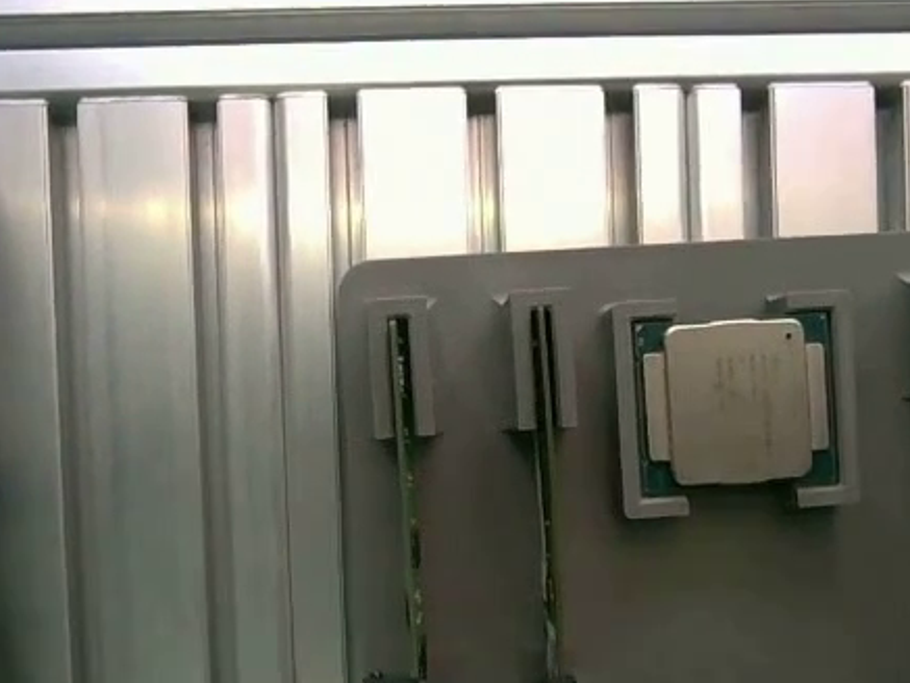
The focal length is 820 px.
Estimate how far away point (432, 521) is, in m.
0.23
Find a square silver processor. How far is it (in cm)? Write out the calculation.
Location: (738, 373)
Edges: (734, 320), (743, 484)
Size in the image = sqrt((743 - 734)^2 + (484 - 320)^2) = 164 px
Actual size ≈ 4.4 cm
Distance = focal length * actual size / size in the image = 820 * 4.4 / 164 = 22.0 cm
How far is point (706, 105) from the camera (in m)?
0.24
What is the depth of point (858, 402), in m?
0.23
